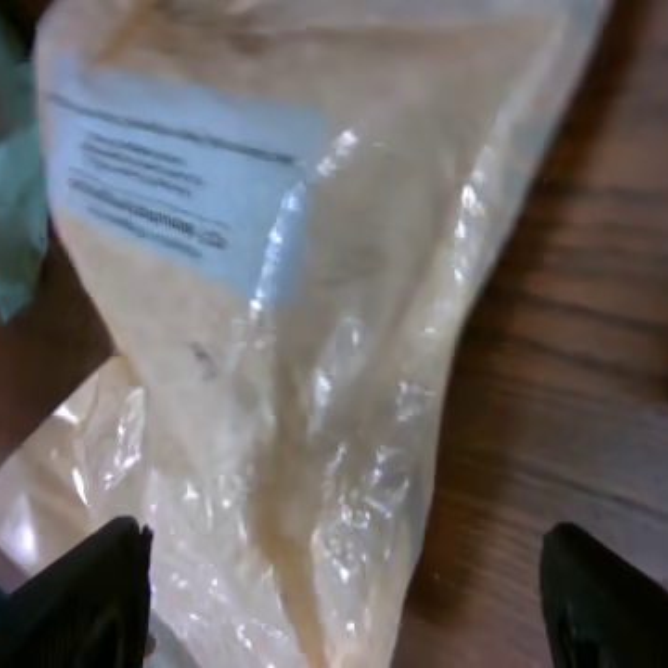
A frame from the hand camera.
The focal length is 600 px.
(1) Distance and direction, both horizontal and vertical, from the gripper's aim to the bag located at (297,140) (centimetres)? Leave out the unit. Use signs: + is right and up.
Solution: -1.0, 5.9
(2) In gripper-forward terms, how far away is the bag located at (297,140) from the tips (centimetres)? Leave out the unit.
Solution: 3.1
